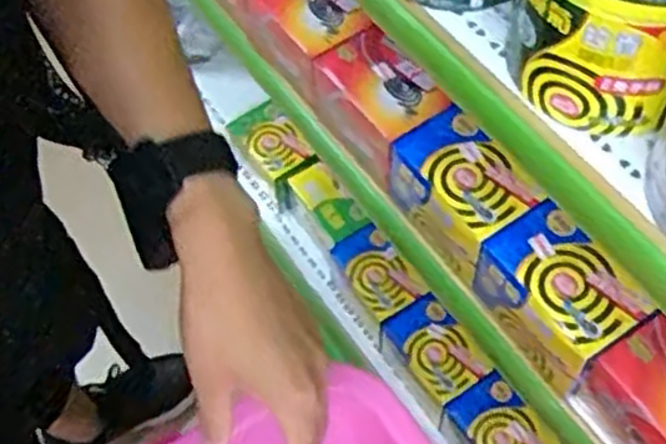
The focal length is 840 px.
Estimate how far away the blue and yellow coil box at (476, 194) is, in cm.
81.3
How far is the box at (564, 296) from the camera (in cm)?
74.8
